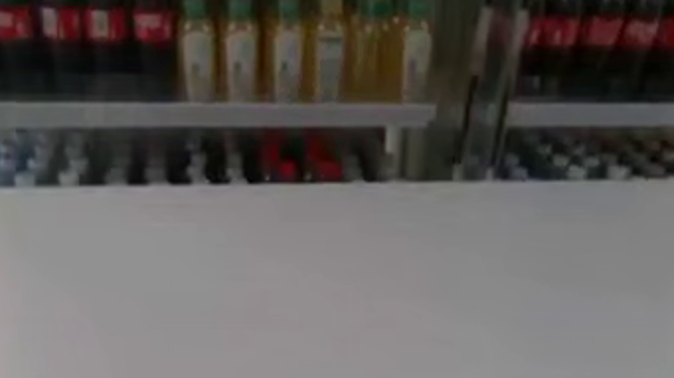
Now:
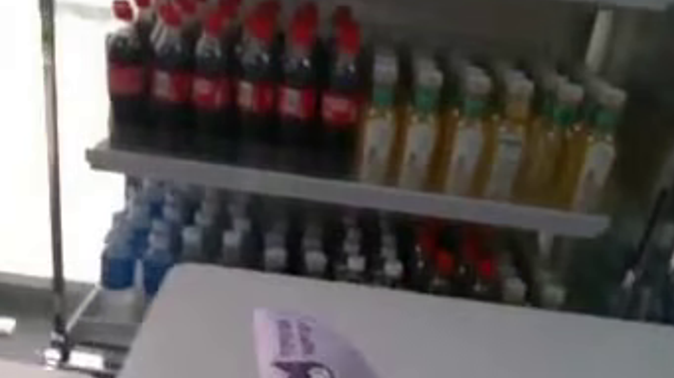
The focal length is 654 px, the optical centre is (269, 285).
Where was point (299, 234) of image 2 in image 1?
[141, 166]
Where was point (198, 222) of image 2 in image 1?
[31, 167]
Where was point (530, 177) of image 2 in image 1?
[356, 73]
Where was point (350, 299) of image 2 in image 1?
[144, 200]
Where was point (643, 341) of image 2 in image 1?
[437, 198]
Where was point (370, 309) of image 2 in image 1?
[164, 206]
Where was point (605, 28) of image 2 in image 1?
out of view
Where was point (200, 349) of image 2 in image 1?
out of view
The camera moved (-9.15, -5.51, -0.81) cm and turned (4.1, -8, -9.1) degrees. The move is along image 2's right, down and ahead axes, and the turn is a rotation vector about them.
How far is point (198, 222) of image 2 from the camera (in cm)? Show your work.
Match in image 1: (31, 167)
Lens distortion: small
Corrected for the turn = (31, 167) rotated by (-4.1, 8, 9.1) degrees = (148, 191)
Disparity in x = 148 - 198 = -50 px
Pixels from centre = 148 - 269 = -121 px
Depth = (focal length * move right - pixels from centre * move ahead) / disparity = (654 * (-9.15) - (-121) * (-0.81)) / (-50) = (-5984.1 - 98.01) / (-50) = -6082.11 / (-50) = 121.6 cm
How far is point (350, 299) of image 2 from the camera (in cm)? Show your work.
Match in image 1: (144, 200)
Lens distortion: small
Corrected for the turn = (144, 200) rotated by (-4.1, 8, 9.1) degrees = (248, 237)
Disparity in x = 248 - 350 = -102 px
Pixels from centre = 248 - 269 = -21 px
Depth = (focal length * move right - pixels from centre * move ahead) / disparity = (654 * (-9.15) - (-21) * (-0.81)) / (-102) = (-5984.1 - 17.01) / (-102) = -6001.11 / (-102) = 58.8 cm
